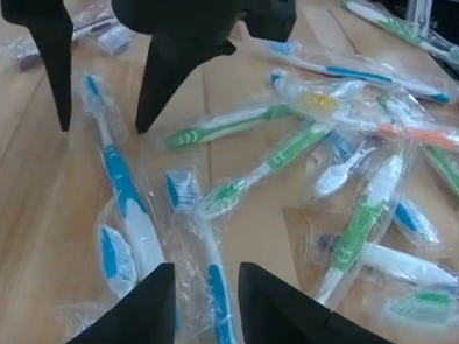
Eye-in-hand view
**Question:** How far is the green-handled toothbrush near (220,199) from my fingertips (cm)? Roughly is fine. Return JSON.
**Answer:** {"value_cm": 9}

**Question:** How far are the pincers' tips from the blue-and-white toothbrush near (182,182) (cm)? Roughly is fine. Return JSON.
**Answer:** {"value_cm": 11}

